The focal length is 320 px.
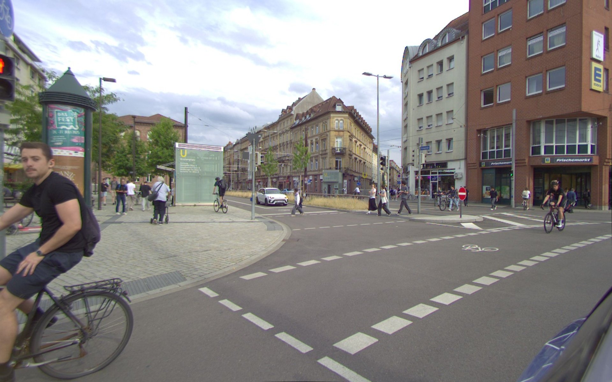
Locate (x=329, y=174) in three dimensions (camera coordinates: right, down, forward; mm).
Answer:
(4599, -2098, 53473)

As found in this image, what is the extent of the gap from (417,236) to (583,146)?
25624 mm

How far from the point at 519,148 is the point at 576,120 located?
4.49 m

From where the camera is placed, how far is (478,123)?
3182cm

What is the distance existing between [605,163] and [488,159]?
331 inches

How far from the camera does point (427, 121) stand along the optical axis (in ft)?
129

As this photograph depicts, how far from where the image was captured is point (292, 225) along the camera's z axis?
13.3 m

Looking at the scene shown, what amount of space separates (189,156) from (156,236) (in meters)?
14.8

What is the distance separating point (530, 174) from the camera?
27.6 m

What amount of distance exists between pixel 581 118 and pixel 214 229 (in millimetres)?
30804

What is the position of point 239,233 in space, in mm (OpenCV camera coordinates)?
(-2067, 1468, 10477)

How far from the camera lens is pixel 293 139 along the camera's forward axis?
247 feet

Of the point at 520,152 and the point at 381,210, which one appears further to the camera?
the point at 520,152

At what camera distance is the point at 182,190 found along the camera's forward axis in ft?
75.7

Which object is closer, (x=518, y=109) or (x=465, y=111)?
(x=518, y=109)

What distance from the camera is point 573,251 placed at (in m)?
7.60

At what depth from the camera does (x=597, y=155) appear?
83.5 feet

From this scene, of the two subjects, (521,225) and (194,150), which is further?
(194,150)

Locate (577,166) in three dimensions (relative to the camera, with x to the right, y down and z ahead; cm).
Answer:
(2400, -170, 2754)

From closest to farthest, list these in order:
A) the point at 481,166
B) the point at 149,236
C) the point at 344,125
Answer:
the point at 149,236 → the point at 481,166 → the point at 344,125

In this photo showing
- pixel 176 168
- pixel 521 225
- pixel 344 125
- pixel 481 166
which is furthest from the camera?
pixel 344 125

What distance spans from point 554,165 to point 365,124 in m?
51.6

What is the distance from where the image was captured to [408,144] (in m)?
41.5
